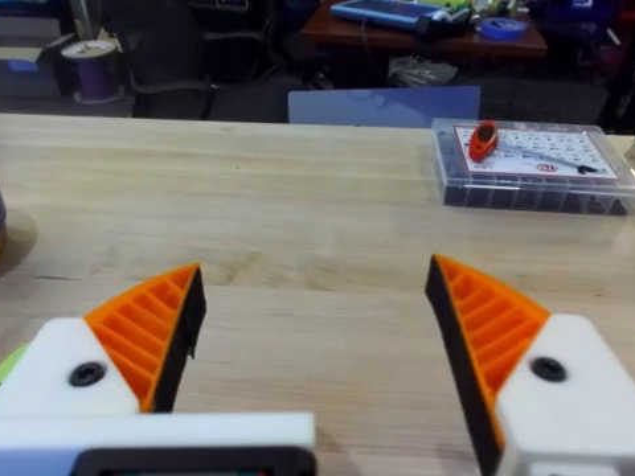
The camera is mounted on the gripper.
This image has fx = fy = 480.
Taking depth into account, point 431,197 and point 148,102 are 1154 millimeters apart.
Taking point 488,212 as the reference, point 148,102 is farther away by 925 millimeters.
Looking through the camera, point 431,197 is about 513 millimeters away.
